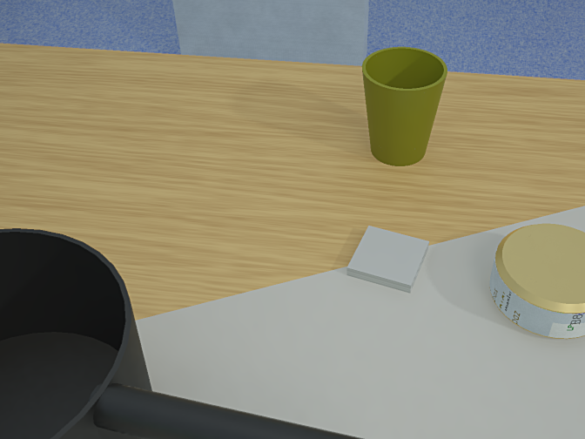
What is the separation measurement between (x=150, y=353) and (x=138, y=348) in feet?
0.287

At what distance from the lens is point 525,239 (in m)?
0.493

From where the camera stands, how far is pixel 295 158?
2.065ft

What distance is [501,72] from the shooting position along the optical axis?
84.59 inches

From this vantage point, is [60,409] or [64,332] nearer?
[60,409]

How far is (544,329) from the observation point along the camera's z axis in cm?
46.4

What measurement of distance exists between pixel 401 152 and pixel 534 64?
1765 millimetres

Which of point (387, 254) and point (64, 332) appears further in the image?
point (387, 254)

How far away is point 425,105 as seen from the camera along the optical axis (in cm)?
56.8

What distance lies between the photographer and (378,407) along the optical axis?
17.26 inches

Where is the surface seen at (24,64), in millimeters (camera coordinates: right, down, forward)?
(-284, -165, 767)

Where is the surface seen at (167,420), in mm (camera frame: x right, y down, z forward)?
(-56, 91, 323)

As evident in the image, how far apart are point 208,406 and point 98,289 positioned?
144mm

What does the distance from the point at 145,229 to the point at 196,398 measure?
0.550ft

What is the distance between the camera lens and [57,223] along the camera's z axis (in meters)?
0.577

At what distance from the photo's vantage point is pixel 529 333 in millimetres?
476

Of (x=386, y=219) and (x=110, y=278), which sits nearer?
(x=110, y=278)
